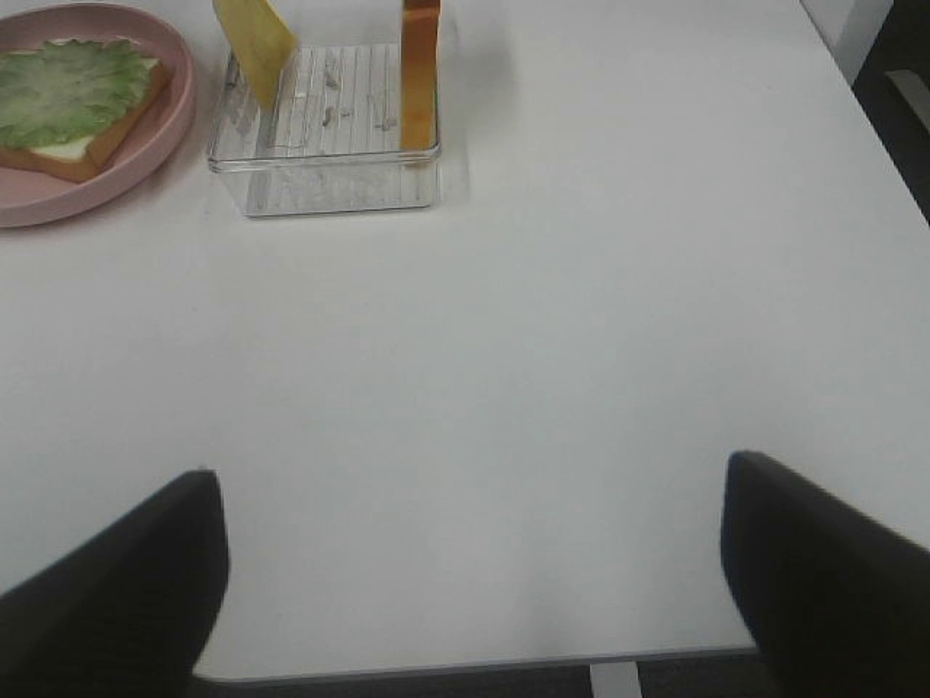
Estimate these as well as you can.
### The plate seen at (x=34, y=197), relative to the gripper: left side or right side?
left

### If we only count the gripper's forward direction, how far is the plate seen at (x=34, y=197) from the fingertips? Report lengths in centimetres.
35.3 cm

